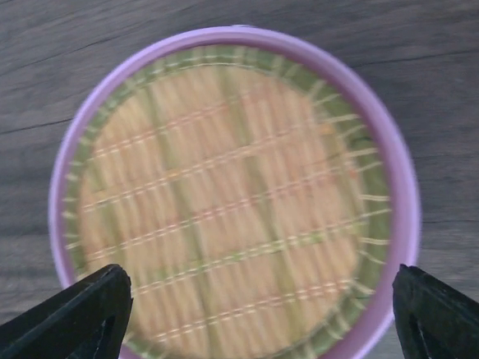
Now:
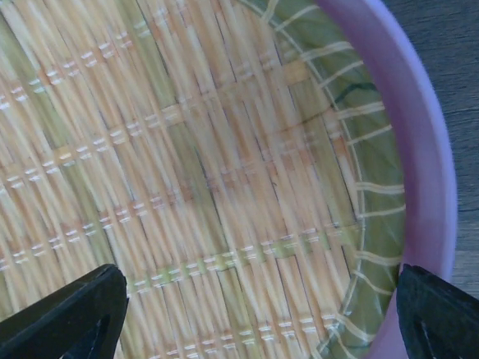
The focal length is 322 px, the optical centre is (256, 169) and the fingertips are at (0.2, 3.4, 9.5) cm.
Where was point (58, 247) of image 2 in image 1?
[162, 235]
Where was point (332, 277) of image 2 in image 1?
[346, 255]
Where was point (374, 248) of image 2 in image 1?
[373, 235]
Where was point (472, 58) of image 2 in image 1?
[434, 123]
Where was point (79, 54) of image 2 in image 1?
[191, 113]
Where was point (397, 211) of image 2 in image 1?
[387, 211]
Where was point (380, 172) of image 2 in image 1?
[376, 188]
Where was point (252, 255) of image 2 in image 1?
[294, 242]
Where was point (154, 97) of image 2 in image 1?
[236, 140]
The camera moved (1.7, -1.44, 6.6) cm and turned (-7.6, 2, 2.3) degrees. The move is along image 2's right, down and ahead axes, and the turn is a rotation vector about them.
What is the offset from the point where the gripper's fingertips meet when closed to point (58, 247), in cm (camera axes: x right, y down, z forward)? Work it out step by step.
Same point in image 1: (162, 235)
Lens distortion: small
With the camera's turn undone = (162, 235) rotated by (7.6, -2, -2.3) degrees = (153, 196)
Disparity in x = 153 - 58 = 95 px
Pixels from centre = 153 - 256 = -103 px
Depth = (focal length * move right - pixels from centre * move ahead) / disparity = (322 * 1.7 - (-103) * 6.6) / 95 = (547.4 - (-679.8)) / 95 = 1227.2 / 95 = 12.9 cm
Right of the camera = (x - centre x) * depth / focal length = (58 - 256) * 12.9 / 322 = -7.9 cm
Down from the camera = (y - centre y) * depth / focal length = (247 - 169) * 12.9 / 322 = 3.1 cm
Offset = (right, down, depth) - fingertips = (-7.9, 3.1, 12.9) - (0.2, 3.4, 9.5) = (-8.1, -0.3, 3.4) cm
Between the fingers? no
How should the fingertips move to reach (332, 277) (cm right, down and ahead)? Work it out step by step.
Same point in image 1: (346, 255)
Lens distortion: small
With the camera's turn undone = (346, 255) rotated by (7.6, -2, -2.3) degrees = (334, 207)
Disparity in y = 207 - 277 = -70 px
Pixels from centre = 207 - 169 = 38 px
Depth = (focal length * move down - pixels from centre * move ahead) / disparity = (322 * (-1.44) - 38 * 6.6) / (-70) = (-463.68 - 250.8) / (-70) = -714.48 / (-70) = 10.2 cm
Right of the camera = (x - centre x) * depth / focal length = (332 - 256) * 10.2 / 322 = 2.4 cm
Down from the camera = (y - centre y) * depth / focal length = (277 - 169) * 10.2 / 322 = 3.4 cm
Offset = (right, down, depth) - fingertips = (2.4, 3.4, 10.2) - (0.2, 3.4, 9.5) = (2.2, 0.0, 0.7) cm
Between the fingers? maybe
